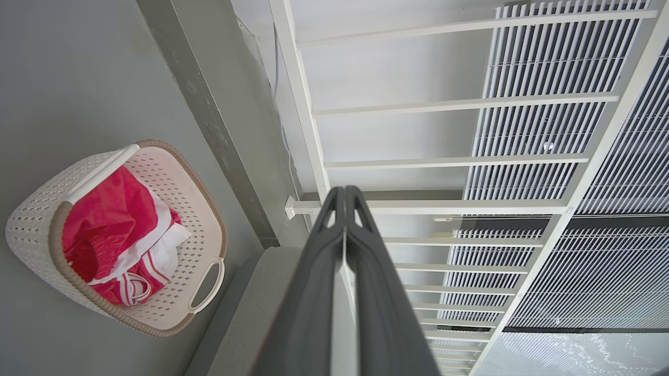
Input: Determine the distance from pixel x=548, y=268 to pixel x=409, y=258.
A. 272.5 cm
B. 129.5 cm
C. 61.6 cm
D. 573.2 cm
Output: C. 61.6 cm
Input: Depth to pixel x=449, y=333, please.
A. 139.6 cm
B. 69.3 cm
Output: A. 139.6 cm
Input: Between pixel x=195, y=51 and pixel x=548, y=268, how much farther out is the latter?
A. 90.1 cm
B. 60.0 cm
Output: B. 60.0 cm
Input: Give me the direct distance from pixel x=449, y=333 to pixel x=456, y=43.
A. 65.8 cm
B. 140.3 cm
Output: B. 140.3 cm
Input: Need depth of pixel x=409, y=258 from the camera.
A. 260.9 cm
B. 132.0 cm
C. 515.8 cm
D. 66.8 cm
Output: B. 132.0 cm
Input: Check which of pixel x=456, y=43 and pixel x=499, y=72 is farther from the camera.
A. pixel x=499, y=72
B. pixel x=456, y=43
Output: B. pixel x=456, y=43
